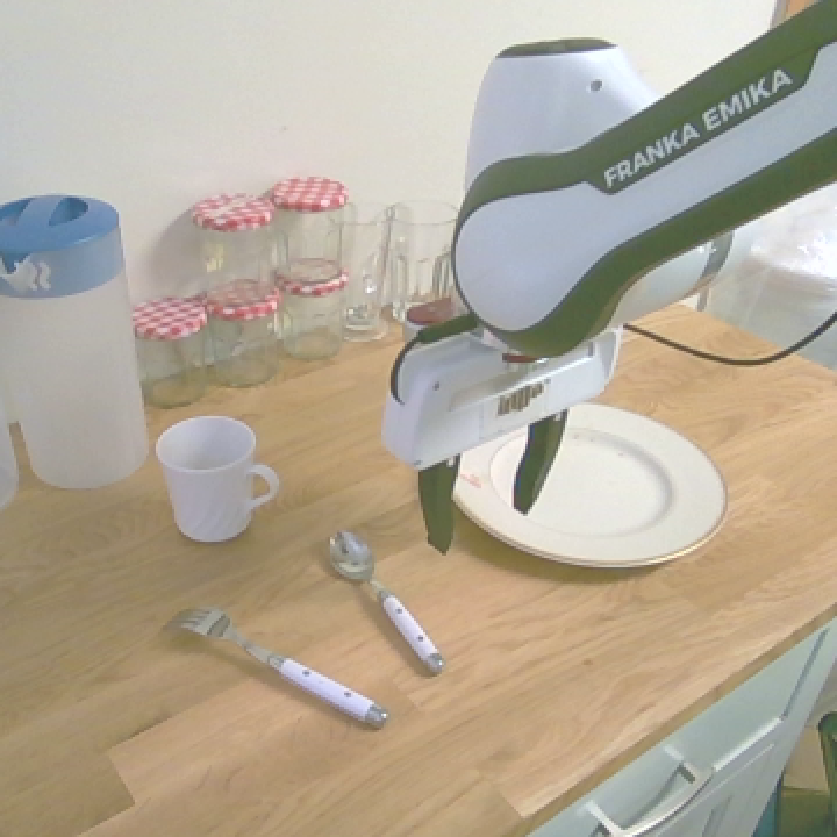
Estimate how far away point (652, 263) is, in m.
0.40
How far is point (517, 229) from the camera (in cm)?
43.1
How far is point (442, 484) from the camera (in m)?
0.65
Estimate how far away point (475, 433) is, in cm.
63.0
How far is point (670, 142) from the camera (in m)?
0.38
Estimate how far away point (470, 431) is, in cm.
62.6
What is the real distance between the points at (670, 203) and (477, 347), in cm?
21.9
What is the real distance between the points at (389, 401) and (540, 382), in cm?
11.8
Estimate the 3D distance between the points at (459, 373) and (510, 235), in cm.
16.1
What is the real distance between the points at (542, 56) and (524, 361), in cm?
18.5
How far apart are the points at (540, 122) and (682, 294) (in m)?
0.12
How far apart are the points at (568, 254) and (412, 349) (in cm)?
16.9
